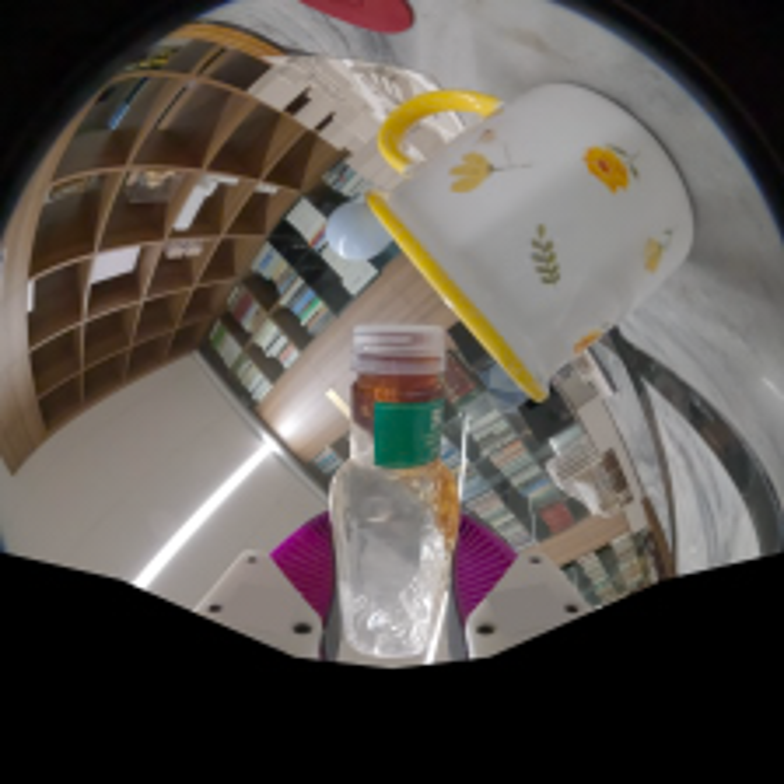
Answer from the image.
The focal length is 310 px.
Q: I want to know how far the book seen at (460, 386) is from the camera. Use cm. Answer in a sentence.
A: In this image, the depth of the book seen at (460, 386) is roughly 231.2 cm.
